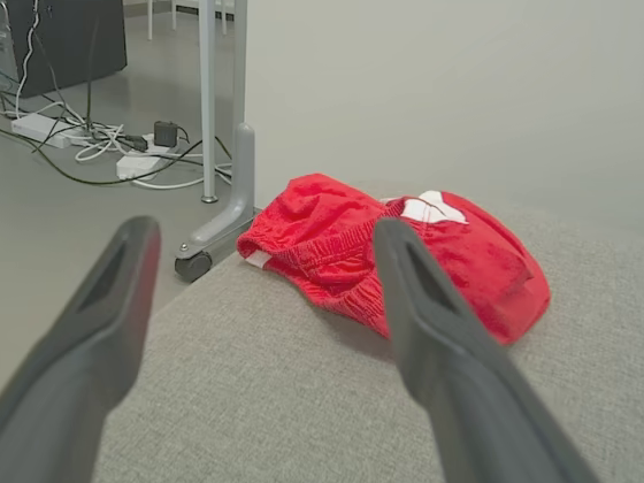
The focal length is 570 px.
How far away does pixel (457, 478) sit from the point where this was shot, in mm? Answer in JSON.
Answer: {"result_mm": 73}
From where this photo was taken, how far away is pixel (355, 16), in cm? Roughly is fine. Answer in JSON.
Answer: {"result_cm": 84}
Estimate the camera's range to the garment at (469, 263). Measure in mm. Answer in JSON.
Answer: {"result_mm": 309}
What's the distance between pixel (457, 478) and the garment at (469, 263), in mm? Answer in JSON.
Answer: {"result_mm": 245}
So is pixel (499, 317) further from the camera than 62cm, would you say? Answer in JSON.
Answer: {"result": false}
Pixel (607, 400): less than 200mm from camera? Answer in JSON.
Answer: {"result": false}
